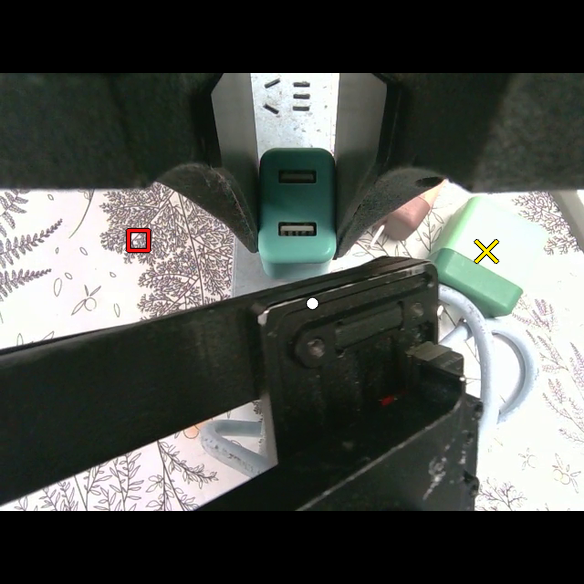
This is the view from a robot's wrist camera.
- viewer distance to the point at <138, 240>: 19.5 centimeters
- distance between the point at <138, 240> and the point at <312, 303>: 15.4 centimeters
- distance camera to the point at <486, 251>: 16.3 centimeters
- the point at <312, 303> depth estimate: 7.2 centimeters
